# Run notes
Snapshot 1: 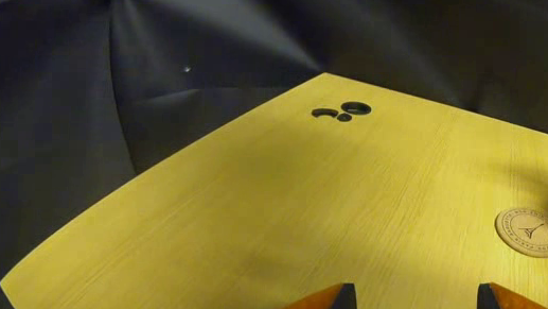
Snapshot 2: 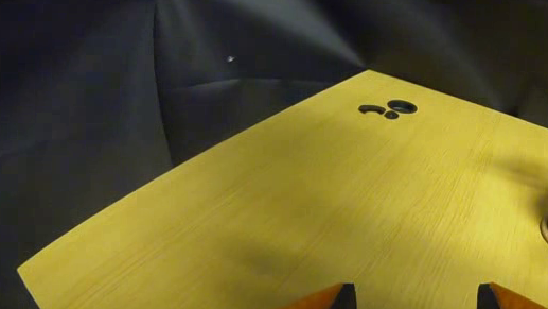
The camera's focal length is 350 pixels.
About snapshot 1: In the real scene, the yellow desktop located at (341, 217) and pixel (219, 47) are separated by fifty centimetres, point to point.
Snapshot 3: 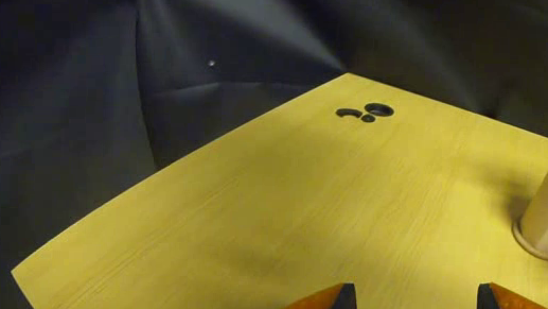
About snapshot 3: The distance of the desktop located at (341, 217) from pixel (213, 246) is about fourteen centimetres.
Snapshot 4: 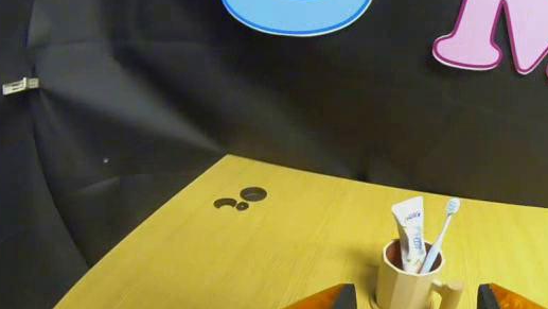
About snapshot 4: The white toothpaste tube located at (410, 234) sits thirty-five centimetres from the camera.
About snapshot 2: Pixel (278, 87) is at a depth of seventy-three centimetres.
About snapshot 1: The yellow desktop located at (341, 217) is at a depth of thirty-four centimetres.
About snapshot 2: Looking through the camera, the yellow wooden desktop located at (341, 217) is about thirty-three centimetres away.
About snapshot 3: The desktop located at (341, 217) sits thirty-four centimetres from the camera.
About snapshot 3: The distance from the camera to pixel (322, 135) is forty-nine centimetres.
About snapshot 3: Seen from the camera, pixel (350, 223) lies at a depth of thirty-three centimetres.
